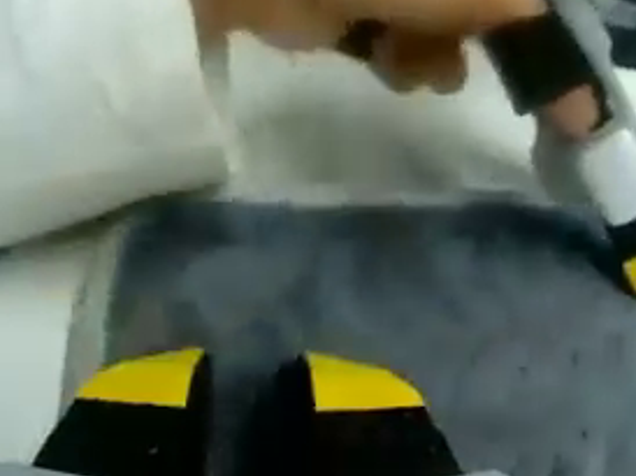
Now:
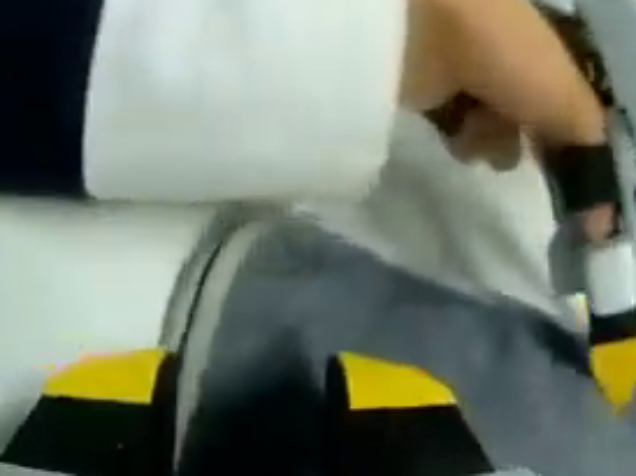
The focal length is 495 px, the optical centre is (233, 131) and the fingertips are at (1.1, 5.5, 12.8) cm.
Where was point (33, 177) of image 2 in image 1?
out of view
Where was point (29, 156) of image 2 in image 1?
out of view
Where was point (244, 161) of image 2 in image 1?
[73, 176]
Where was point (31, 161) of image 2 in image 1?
out of view
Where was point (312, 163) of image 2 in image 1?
[136, 158]
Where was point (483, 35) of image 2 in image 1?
out of view
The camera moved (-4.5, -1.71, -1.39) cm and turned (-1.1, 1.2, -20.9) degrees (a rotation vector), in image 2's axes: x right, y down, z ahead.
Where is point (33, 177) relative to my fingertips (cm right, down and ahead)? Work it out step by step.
In image 1: out of view, so can't triangulate
Estimated depth: about 13.8 cm
Right of the camera: about -5.9 cm
Down from the camera: about 1.4 cm
From the fingertips = (right, down, depth) - fingertips = (-5.9, 1.4, 13.8) - (1.1, 5.5, 12.8) = (-7.0, -4.1, 1.0) cm
If I closed now, would that point be between the fingertips? no
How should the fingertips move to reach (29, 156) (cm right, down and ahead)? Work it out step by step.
In image 1: out of view, so can't triangulate
Estimated depth: about 13.3 cm
Right of the camera: about -5.9 cm
Down from the camera: about 0.7 cm
From the fingertips = (right, down, depth) - fingertips = (-5.9, 0.7, 13.3) - (1.1, 5.5, 12.8) = (-7.0, -4.8, 0.5) cm
If I closed now, would that point be between the fingertips? no
